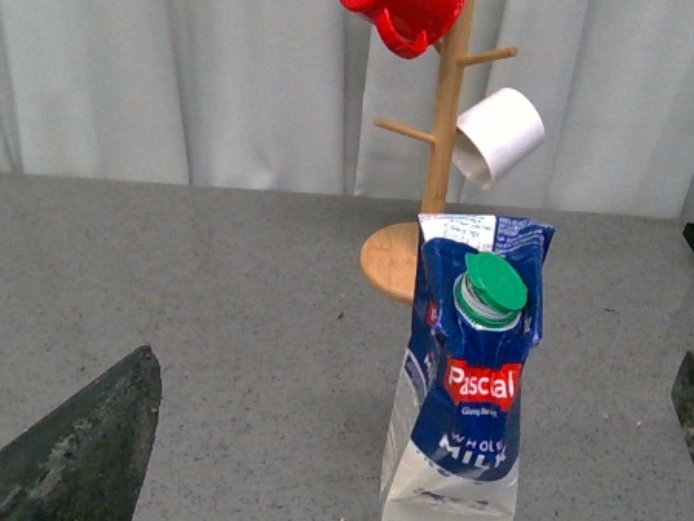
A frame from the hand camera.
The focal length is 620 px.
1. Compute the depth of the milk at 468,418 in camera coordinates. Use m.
about 0.267 meters
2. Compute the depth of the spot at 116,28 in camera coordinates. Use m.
about 0.641 meters
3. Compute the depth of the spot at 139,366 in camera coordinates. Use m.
about 0.092 meters
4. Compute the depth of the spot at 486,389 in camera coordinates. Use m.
about 0.272 meters
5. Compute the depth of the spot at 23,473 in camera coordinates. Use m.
about 0.070 meters
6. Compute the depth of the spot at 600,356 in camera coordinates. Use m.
about 0.521 meters
